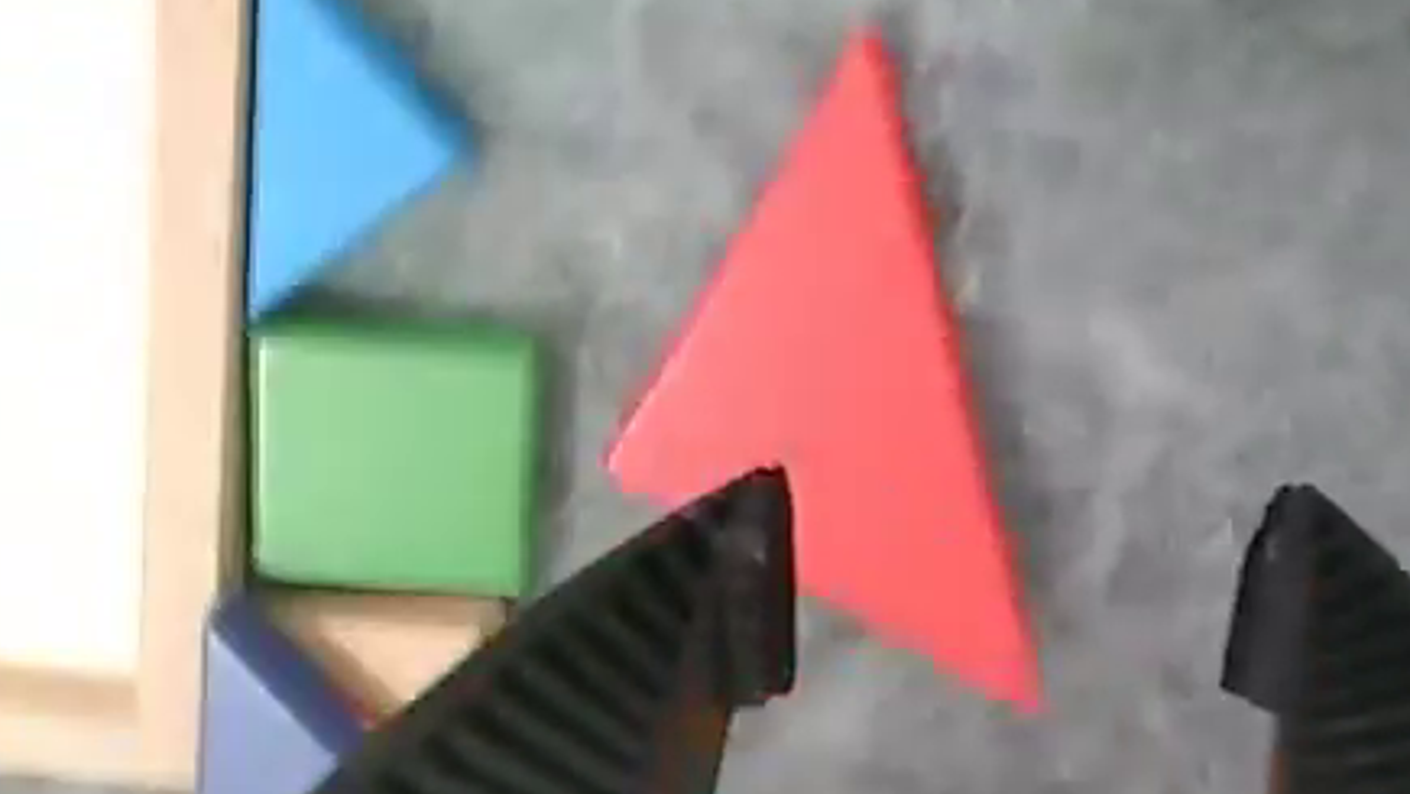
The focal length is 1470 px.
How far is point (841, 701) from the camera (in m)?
0.214
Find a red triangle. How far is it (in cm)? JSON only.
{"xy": [811, 364], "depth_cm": 19.4}
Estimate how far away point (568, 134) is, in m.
0.188
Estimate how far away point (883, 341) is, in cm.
19.3
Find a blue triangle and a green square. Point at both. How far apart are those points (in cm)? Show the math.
Blue triangle: pixel (351, 137), depth ≈ 18.1 cm
Green square: pixel (397, 429), depth ≈ 19.2 cm
Gap in the image plane ≈ 3.7 cm
Depth gap = 19.2 − 18.1 = 1.1 cm
Distance = √(gap in the image plane² + depth gap²) = √(3.7² + 1.1²) = 3.9 cm
